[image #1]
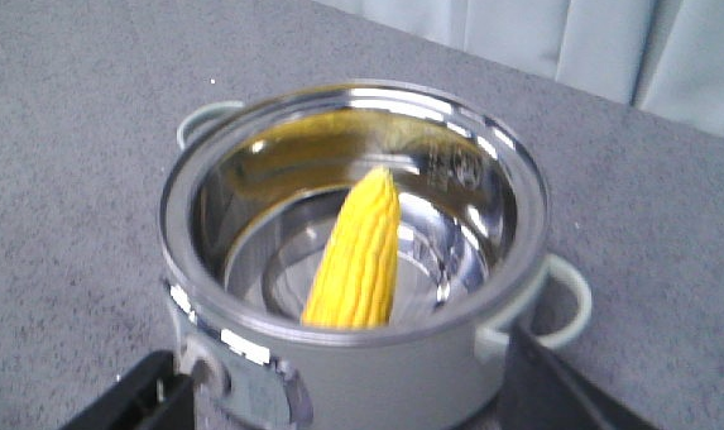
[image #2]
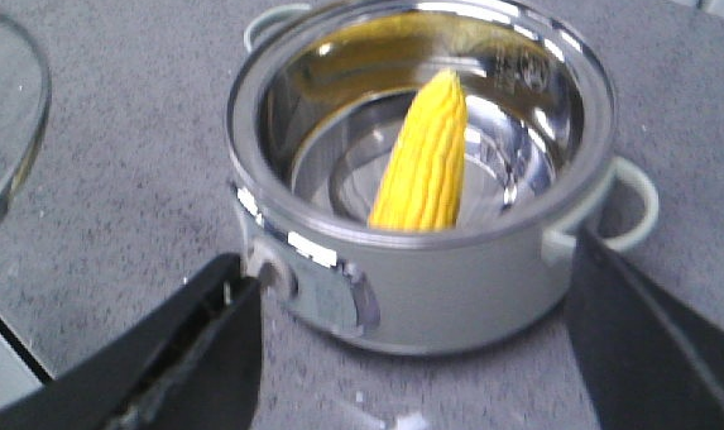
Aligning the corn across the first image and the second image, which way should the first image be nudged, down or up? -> up
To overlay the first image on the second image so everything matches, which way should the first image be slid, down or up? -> up
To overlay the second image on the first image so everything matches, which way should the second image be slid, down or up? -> down
